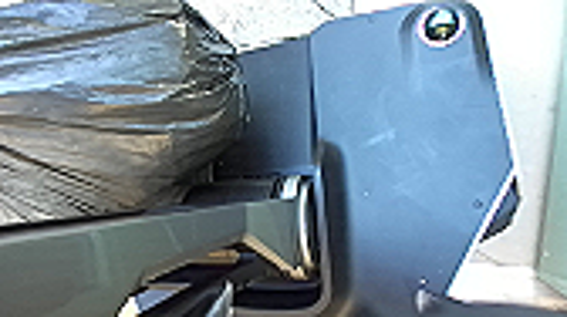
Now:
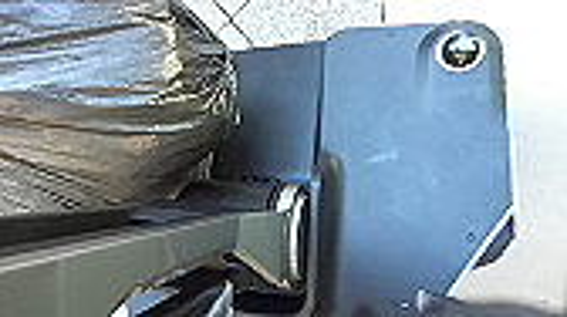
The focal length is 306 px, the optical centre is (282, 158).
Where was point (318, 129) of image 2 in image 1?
[314, 120]
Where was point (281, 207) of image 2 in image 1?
[286, 195]
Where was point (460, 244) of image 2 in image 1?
[468, 212]
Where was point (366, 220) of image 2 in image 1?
[371, 202]
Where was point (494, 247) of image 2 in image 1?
[501, 214]
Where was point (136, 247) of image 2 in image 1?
[149, 232]
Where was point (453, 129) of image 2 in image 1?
[445, 102]
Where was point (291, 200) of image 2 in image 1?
[295, 189]
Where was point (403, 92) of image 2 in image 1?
[391, 73]
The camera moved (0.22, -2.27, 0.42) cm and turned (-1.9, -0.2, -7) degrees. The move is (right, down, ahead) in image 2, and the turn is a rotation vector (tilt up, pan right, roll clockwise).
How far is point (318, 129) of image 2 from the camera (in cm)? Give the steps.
Same point in image 1: (314, 120)
Lens distortion: small
Without the rotation = (314, 120) rotated by (1.9, 0.2, 7) degrees = (320, 114)
Disparity in y = 114 − 129 = -15 px
Pixels from centre = 114 − 158 = -44 px
Depth = (focal length × move down − pixels from centre × move ahead) / disparity = (306 × (-2.27) − (-44) × 0.42) / (-15) = (-694.62 − (-18.48)) / (-15) = -676.14 / (-15) = 45.1 cm
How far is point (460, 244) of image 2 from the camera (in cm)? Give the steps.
Same point in image 1: (468, 212)
Lens distortion: small
Without the rotation = (468, 212) rotated by (1.9, 0.2, 7) degrees = (461, 224)
Disparity in y = 224 − 244 = -20 px
Pixels from centre = 224 − 158 = 66 px
Depth = (focal length × move down − pixels from centre × move ahead) / disparity = (306 × (-2.27) − 66 × 0.42) / (-20) = (-694.62 − 27.72) / (-20) = -722.34 / (-20) = 36.1 cm
